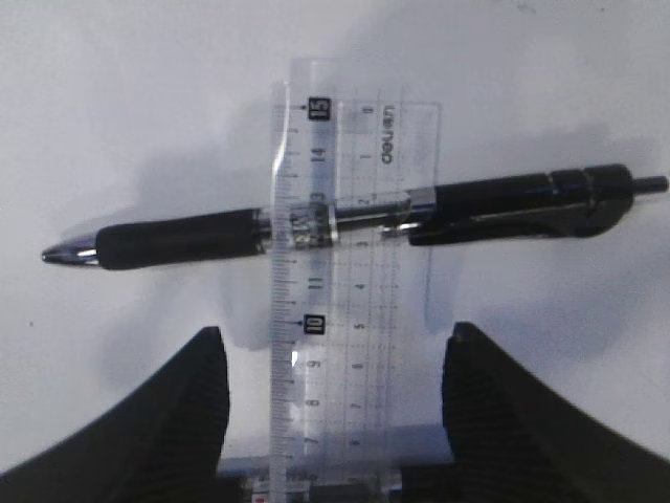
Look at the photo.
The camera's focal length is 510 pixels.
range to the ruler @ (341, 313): 0.133 m
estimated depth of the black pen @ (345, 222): 0.120 m
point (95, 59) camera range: 0.126 m
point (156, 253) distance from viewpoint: 0.123 m
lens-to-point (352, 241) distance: 0.129 m
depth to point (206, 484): 0.103 m
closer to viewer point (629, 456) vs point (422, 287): point (629, 456)
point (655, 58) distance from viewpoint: 0.117 m
